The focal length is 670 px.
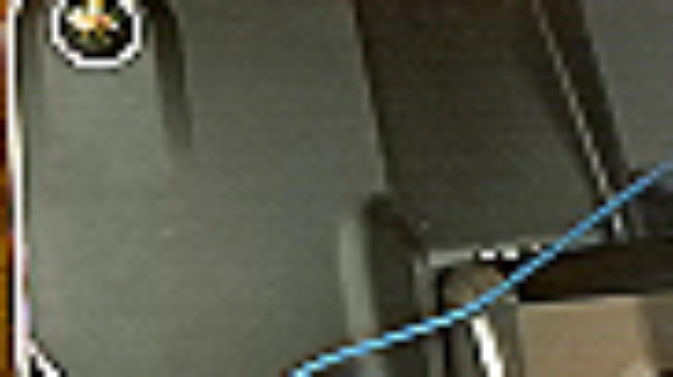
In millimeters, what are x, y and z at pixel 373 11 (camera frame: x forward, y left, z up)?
(520, -29, 136)

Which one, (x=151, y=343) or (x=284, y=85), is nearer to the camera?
(x=151, y=343)

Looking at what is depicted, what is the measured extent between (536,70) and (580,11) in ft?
0.193

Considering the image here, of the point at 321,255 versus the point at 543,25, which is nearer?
the point at 321,255

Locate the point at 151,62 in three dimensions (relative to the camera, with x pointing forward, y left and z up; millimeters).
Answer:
(430, 113, 78)

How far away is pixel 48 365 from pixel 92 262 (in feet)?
0.197

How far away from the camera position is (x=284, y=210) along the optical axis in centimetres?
41.8

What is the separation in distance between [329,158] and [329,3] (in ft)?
0.359

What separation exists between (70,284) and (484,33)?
352 millimetres

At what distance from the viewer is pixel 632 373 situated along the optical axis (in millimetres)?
271

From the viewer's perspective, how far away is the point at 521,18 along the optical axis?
0.543 meters

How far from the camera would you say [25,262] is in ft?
1.273

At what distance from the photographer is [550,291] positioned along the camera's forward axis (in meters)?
0.361

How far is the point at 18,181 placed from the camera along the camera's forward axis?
0.401m

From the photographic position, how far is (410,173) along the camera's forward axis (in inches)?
18.85

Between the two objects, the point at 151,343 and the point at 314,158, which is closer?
the point at 151,343

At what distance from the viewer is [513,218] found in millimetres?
488

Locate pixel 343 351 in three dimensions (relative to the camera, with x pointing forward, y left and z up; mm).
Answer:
(385, -5, -94)

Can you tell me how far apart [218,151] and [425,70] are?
179 millimetres

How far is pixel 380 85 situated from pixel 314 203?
125mm

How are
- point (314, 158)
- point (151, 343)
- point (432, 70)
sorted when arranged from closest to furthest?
1. point (151, 343)
2. point (314, 158)
3. point (432, 70)

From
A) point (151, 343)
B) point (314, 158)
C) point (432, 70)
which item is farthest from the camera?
point (432, 70)

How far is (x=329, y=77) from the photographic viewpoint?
45.2cm
